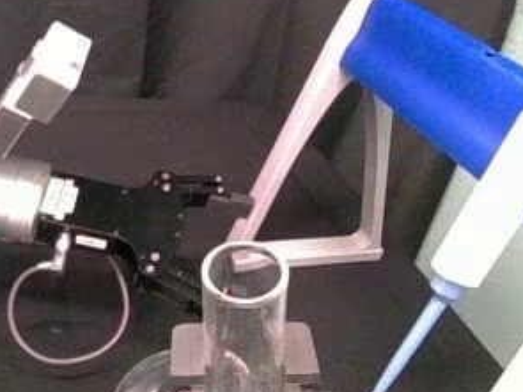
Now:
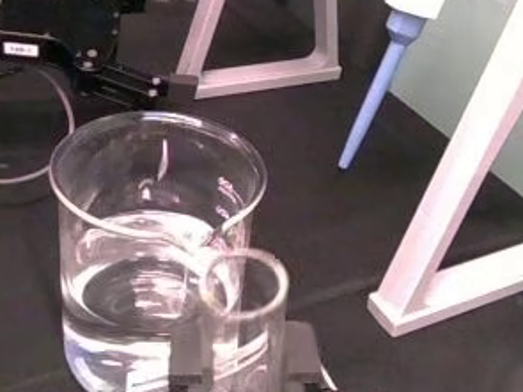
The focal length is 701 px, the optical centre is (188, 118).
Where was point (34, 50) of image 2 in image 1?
[102, 244]
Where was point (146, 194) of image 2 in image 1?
out of view
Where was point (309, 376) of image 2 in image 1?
on the gripper
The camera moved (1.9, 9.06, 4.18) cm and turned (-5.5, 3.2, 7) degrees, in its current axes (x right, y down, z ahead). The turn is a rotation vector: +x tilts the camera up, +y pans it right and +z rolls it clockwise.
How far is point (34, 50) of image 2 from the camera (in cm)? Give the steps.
Same point in image 1: (102, 244)
Lens distortion: small
Without the rotation = (102, 244) rotated by (5.5, -3.2, -7) degrees = (75, 188)
Disparity in y = 188 - 50 = 138 px
Pixels from centre = 188 - 118 = 70 px
Depth = (focal length * move down - pixels from centre * move ahead) / disparity = (701 * 9.06 - 70 * 4.18) / 138 = (6351.06 - 292.6) / 138 = 6058.46 / 138 = 43.9 cm
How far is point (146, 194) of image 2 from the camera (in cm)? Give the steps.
Same point in image 1: out of view, so can't triangulate
Depth: about 36.2 cm
